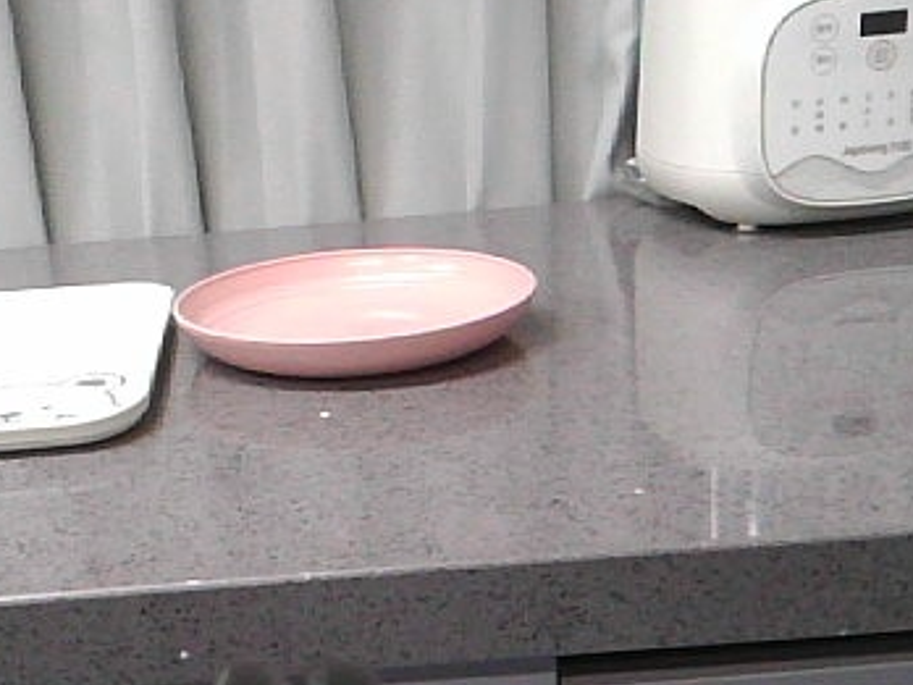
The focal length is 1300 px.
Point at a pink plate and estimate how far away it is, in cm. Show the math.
Location: (358, 308)
Endpoints: (180, 324), (531, 302)
Apparent size = sqrt((531 - 180)^2 + (324 - 302)^2) = 352 px
Physical size ≈ 18.9 cm
Distance = focal length * physical size / apparent size = 1300 * 18.9 / 352 = 69.8 cm
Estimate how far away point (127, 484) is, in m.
0.55
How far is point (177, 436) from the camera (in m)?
0.60
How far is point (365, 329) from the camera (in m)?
0.73
